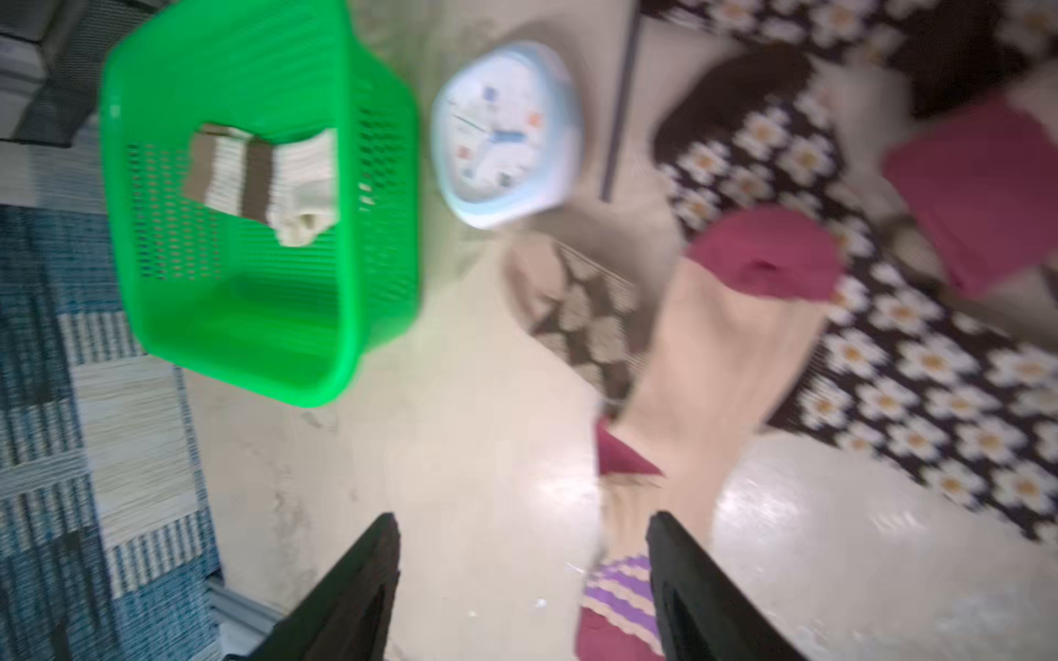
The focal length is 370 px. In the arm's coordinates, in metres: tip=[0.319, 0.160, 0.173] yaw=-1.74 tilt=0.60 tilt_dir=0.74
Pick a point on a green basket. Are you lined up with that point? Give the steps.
Green basket: pixel (266, 315)
Where the gripper would land if lowered straight down: (639, 397)
Offset right in the image: about -0.422 m
Offset up in the image: about 0.024 m
Image right, in the arm's axes = (cos(yaw), sin(yaw)) = (cos(-1.74), sin(-1.74)) = (-0.168, -0.986)
Image up, in the arm's axes = (-sin(yaw), cos(yaw)) = (0.986, -0.168)
Move = offset right * image right + offset up * image up = -0.422 * (-0.168, -0.986) + 0.024 * (0.986, -0.168) = (0.095, 0.412) m
Goal = tip + move = (0.319, 0.160) + (0.095, 0.412) = (0.414, 0.572) m
Length of the move = sqrt(0.095^2 + 0.412^2) = 0.423 m
Lined up (within 0.02 m)? 0.423 >= 0.02, so no
